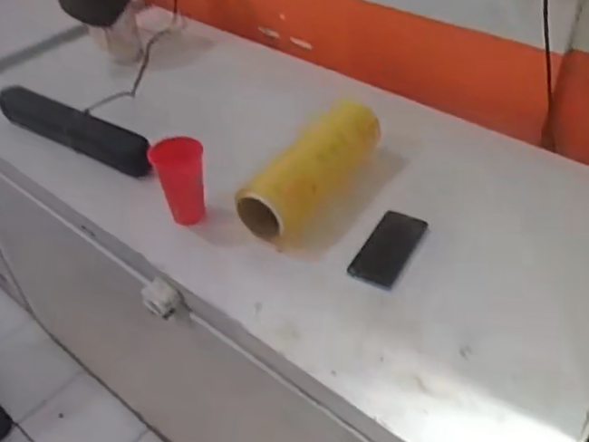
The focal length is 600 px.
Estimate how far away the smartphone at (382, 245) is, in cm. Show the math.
Edges: (407, 215), (366, 282)
True size across the line of sight ≈ 12.4 cm
Size in pixels = √((407 - 366)² + (282 - 215)²) = 79 px
Depth = focal length · true size / size in pixels = 600 · 12.4 / 79 = 94.2 cm
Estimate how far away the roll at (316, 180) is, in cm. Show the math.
Edges: (250, 230), (371, 109)
True size across the line of sight ≈ 28.1 cm
Size in pixels = √((371 - 250)² + (230 - 109)²) = 171 px
Depth = focal length · true size / size in pixels = 600 · 28.1 / 171 = 98.6 cm
